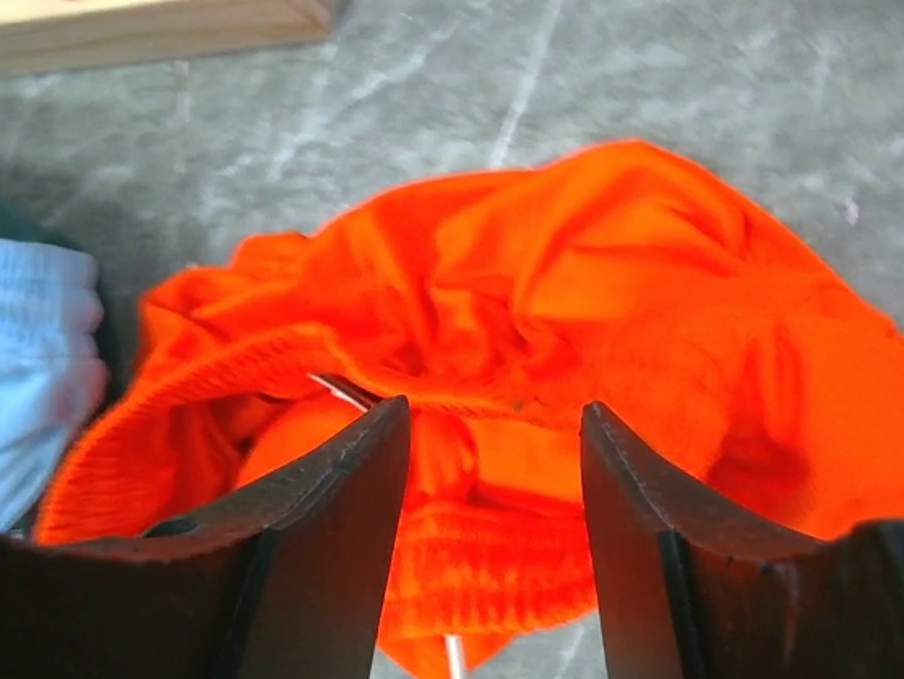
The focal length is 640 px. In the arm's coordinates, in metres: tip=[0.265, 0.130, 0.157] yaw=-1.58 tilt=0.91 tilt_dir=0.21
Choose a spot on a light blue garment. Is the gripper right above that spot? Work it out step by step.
Light blue garment: at (44, 376)
Where the gripper would land: (539, 397)
Offset right in the picture ≈ -0.204 m
Offset up in the picture ≈ 0.002 m
Picture right, in the arm's axes = (cos(yaw), sin(yaw)) = (cos(-1.58), sin(-1.58)) = (-0.009, -1.000)
Picture up, in the arm's axes = (-sin(yaw), cos(yaw)) = (1.000, -0.009)
Move = offset right × picture right + offset up × picture up = -0.204 × (-0.009, -1.000) + 0.002 × (1.000, -0.009) = (0.004, 0.204) m
Target = tip + move = (0.265, 0.130) + (0.004, 0.204) = (0.269, 0.334) m
Distance to move = √(0.004² + 0.204²) = 0.204 m
Lined up (within 0.02 m)? 0.204 ≥ 0.02, so no
